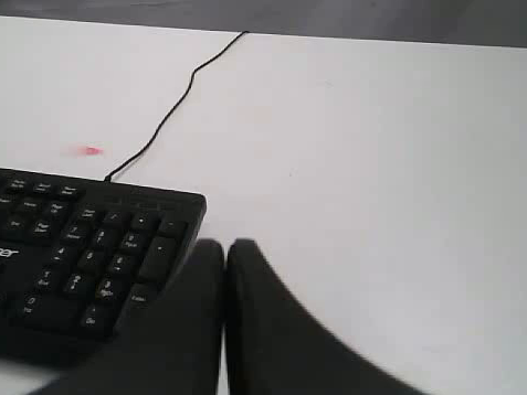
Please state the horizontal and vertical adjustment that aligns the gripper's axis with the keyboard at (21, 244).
left 12.6 centimetres and down 10.4 centimetres

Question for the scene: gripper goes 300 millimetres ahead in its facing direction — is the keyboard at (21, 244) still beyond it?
no

